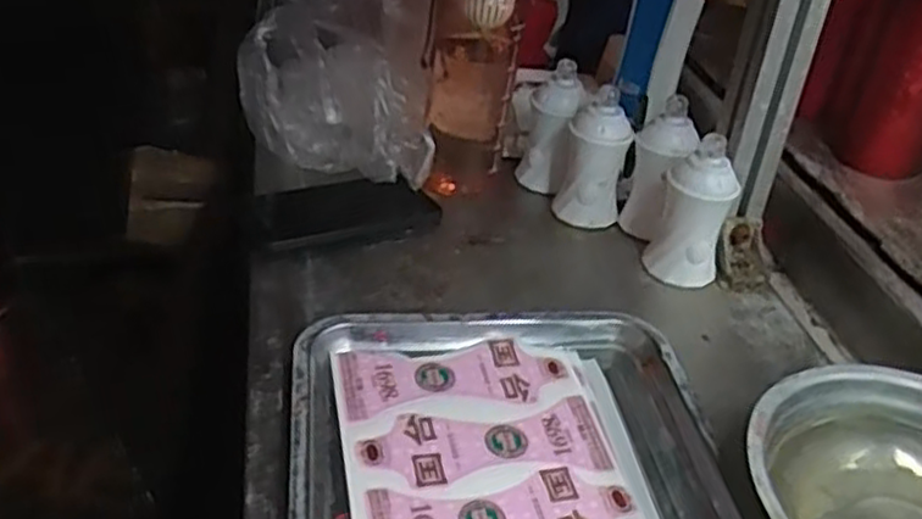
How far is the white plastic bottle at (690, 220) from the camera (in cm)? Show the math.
Endpoints: (716, 132), (673, 286)
Actual size ≈ 12.6 cm
Size in pixels = sqrt((716 - 673)^2 + (286 - 132)^2) = 160 px
Focal length ≈ 850 px
Depth = focal length * actual size / size in pixels = 850 * 12.6 / 160 = 66.9 cm
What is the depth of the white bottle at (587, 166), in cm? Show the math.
Endpoints: (612, 85), (581, 229)
Actual size ≈ 12.7 cm
Size in pixels = sqrt((612 - 581)^2 + (229 - 85)^2) = 147 px
Depth = focal length * actual size / size in pixels = 850 * 12.7 / 147 = 73.4 cm
